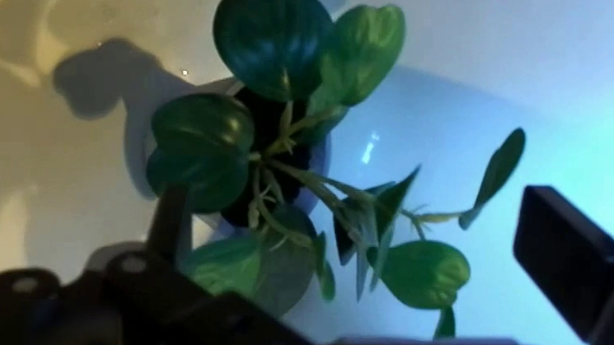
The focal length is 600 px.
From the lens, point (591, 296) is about 13.7 cm away.
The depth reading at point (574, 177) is 35.7 cm.
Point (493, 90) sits 37.4 cm from the camera.
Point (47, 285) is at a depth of 10.2 cm.
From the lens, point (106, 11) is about 28.5 cm away.
